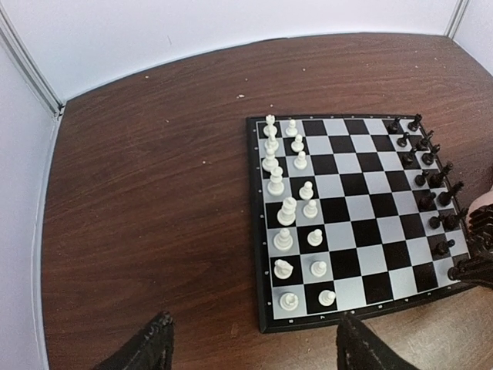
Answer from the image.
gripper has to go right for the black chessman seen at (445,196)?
yep

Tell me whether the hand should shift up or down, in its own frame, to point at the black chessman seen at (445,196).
down

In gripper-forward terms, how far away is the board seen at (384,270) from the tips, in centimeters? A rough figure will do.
about 13 cm

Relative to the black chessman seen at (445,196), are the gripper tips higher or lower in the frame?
lower

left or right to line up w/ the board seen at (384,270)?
right

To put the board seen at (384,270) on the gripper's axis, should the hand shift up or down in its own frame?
down

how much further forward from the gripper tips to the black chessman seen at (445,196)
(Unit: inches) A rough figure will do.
about 7 in

